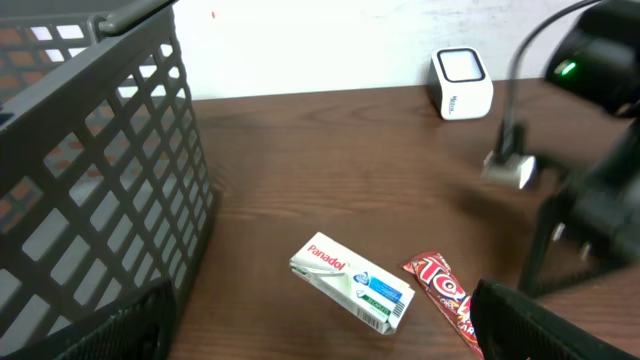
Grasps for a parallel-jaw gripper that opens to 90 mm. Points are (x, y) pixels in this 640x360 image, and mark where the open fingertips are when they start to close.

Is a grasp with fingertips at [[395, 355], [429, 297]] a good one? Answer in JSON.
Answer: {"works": false, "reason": "slips"}

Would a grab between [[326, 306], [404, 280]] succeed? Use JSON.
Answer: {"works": true}

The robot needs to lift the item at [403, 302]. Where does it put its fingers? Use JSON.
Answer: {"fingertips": [[326, 313], [366, 253]]}

